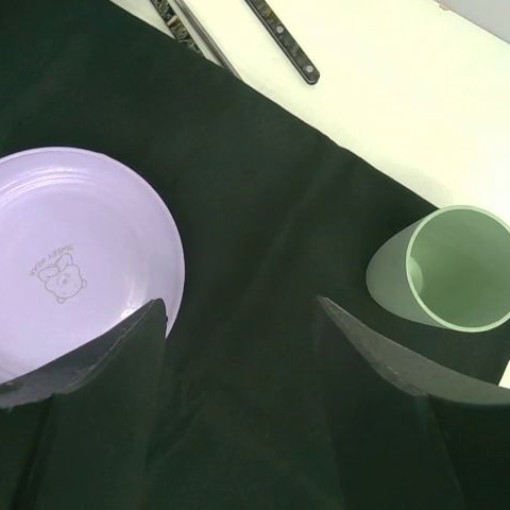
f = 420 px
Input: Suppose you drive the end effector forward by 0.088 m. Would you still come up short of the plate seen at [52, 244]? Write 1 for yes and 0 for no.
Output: 1
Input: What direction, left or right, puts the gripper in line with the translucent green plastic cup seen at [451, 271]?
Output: Right.
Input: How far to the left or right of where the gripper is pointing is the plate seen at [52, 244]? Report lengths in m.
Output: Left by 0.15 m.
